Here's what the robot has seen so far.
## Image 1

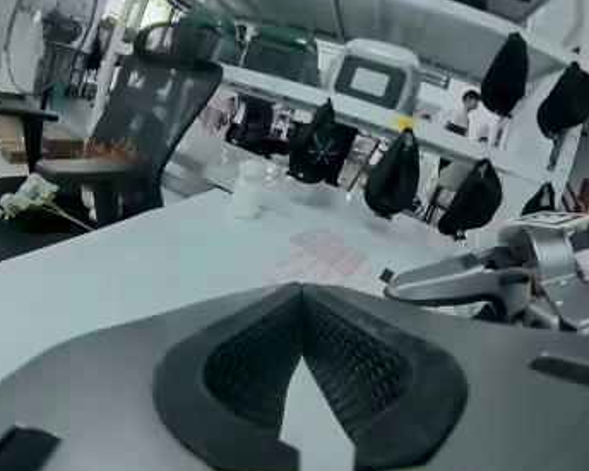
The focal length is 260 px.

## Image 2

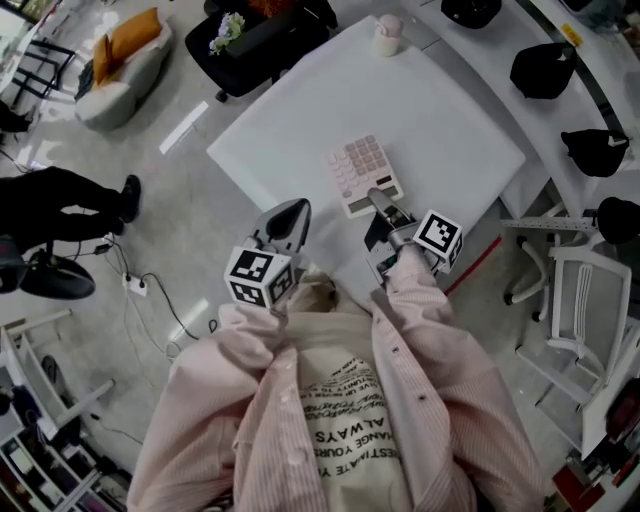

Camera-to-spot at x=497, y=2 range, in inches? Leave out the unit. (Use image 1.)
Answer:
29.2
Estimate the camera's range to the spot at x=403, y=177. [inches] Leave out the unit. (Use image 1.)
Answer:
27.3
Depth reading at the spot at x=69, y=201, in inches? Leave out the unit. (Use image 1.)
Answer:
25.7
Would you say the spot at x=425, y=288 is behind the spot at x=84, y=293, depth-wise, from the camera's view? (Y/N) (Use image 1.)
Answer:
N
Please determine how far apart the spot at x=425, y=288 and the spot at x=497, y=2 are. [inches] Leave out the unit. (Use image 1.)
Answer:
62.0
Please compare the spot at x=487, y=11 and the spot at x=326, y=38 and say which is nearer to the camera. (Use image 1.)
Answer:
spot at x=487, y=11
